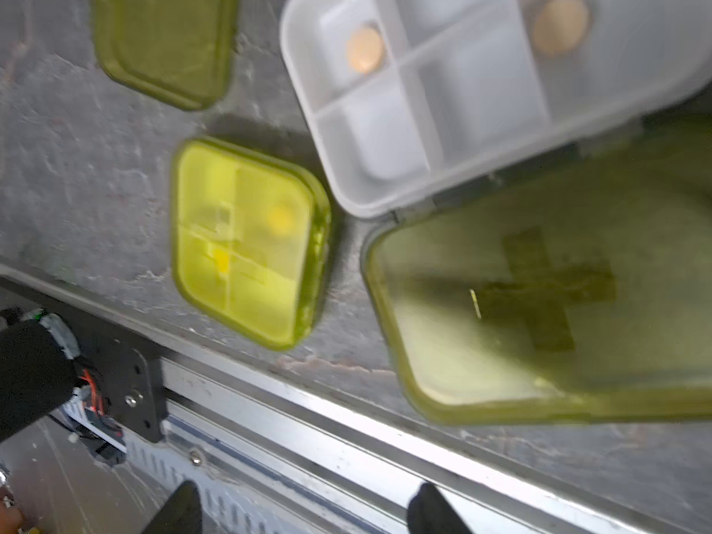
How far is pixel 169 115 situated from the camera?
166 millimetres

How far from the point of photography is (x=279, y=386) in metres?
0.187

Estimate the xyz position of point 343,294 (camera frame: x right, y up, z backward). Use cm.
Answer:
(-0.6, -1.0, -15.6)

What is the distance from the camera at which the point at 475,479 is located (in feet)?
0.514

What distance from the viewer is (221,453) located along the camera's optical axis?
0.221 meters

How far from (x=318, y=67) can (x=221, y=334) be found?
13.4cm

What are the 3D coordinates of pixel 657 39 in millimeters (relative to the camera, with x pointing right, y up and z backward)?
(68, 49, -100)

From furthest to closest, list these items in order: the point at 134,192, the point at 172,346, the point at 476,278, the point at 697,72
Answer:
the point at 172,346, the point at 134,192, the point at 476,278, the point at 697,72

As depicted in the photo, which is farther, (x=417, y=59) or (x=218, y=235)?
(x=218, y=235)

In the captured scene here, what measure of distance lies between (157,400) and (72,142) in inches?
5.84

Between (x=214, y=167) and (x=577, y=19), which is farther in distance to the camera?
(x=214, y=167)

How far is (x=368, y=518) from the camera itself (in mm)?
187

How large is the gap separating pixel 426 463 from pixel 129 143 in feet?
0.638

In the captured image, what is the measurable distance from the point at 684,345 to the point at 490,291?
0.159 ft

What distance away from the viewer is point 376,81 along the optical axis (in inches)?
4.24

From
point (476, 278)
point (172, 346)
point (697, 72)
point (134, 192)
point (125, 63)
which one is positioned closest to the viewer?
point (697, 72)

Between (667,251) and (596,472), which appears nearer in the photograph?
(667,251)

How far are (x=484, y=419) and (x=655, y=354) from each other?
0.164ft

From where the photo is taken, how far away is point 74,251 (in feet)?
0.758

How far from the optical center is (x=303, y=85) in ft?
0.377

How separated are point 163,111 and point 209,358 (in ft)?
0.386

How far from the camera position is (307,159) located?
0.145m

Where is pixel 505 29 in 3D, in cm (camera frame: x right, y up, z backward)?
(3.7, 5.6, -10.5)
